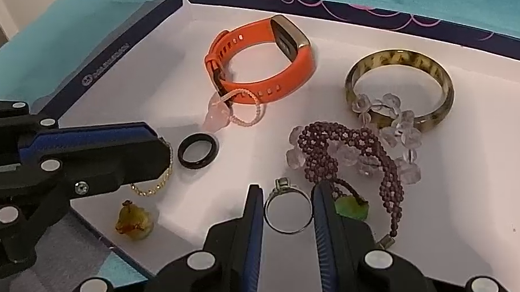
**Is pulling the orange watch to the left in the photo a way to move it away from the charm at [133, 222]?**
no

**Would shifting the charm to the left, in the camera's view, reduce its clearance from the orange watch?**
no

